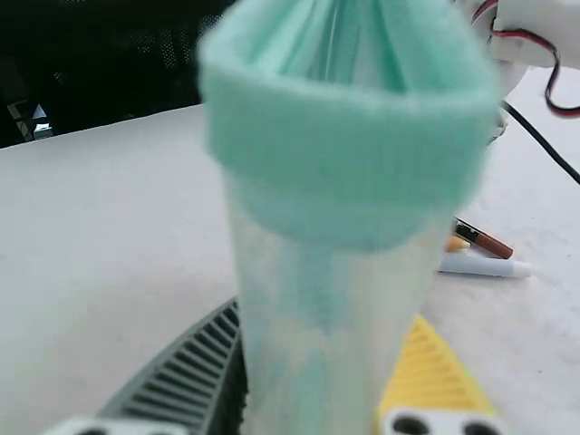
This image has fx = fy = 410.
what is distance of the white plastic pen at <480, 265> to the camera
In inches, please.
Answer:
10.9 inches.
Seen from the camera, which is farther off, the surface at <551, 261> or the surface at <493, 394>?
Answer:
The surface at <551, 261>.
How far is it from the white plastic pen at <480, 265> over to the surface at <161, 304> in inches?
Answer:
8.5 inches.
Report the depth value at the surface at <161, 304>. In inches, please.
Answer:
10.7 inches.
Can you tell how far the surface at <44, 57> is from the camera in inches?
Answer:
20.4 inches.
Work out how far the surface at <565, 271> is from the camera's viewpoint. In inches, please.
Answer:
11.1 inches.
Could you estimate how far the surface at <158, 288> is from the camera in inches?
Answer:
11.1 inches.
